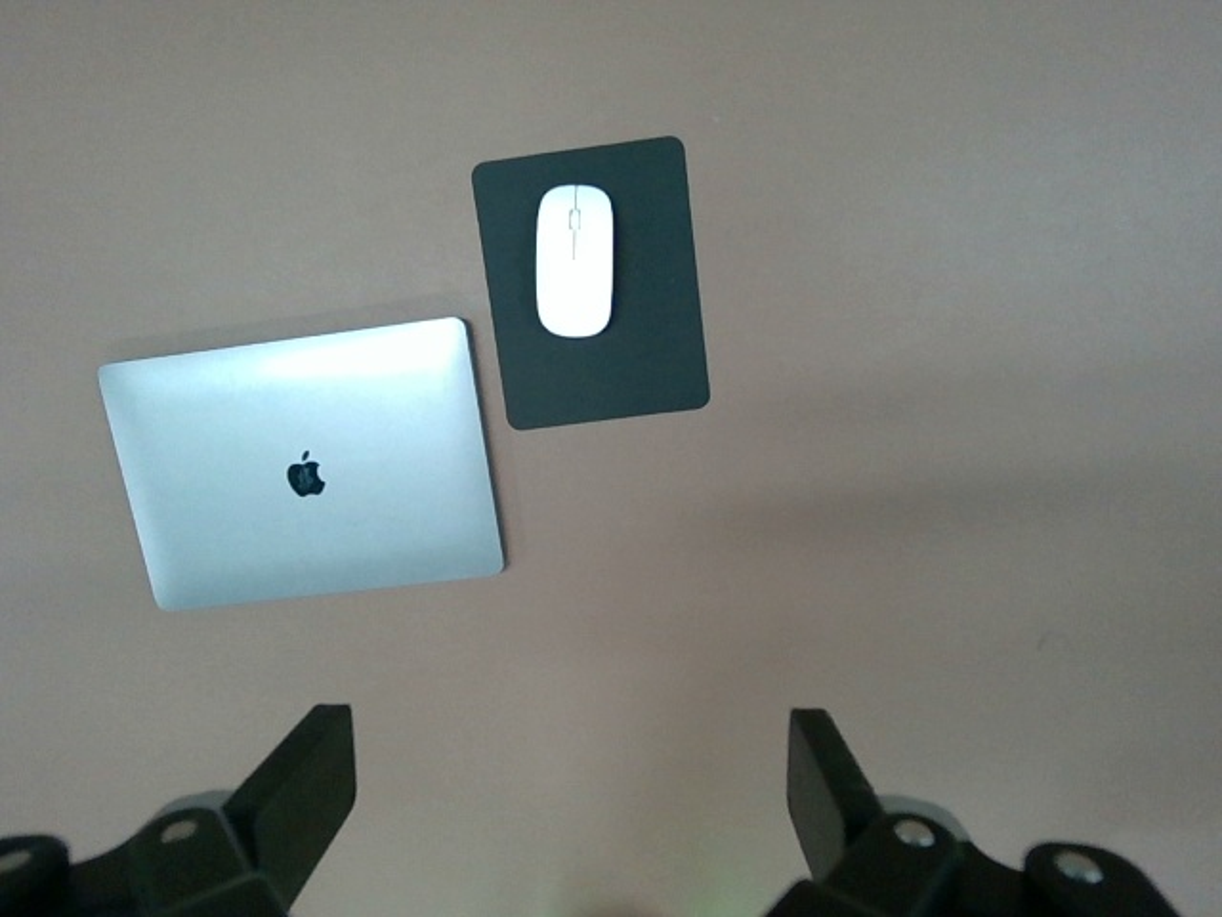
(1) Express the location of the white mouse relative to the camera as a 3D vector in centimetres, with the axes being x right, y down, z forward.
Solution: -3.1, -17.1, 55.1
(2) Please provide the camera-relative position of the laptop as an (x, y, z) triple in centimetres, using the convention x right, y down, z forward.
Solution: -25.3, 0.0, 60.5
